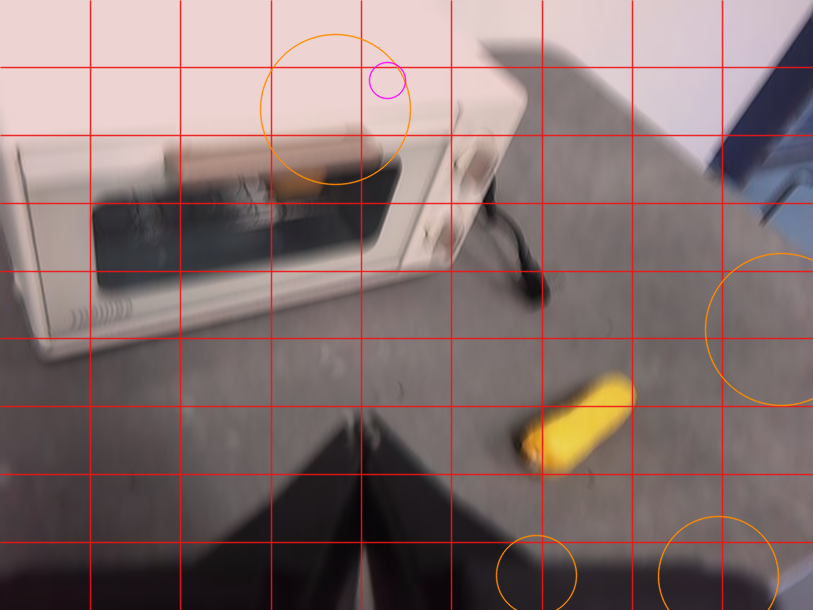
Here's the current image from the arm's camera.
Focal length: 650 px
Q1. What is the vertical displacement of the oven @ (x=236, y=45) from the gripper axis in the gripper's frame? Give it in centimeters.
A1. up 8.0 cm

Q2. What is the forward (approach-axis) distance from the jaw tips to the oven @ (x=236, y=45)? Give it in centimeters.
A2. 36.3 cm

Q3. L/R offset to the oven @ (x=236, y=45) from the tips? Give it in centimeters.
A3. left 8.4 cm

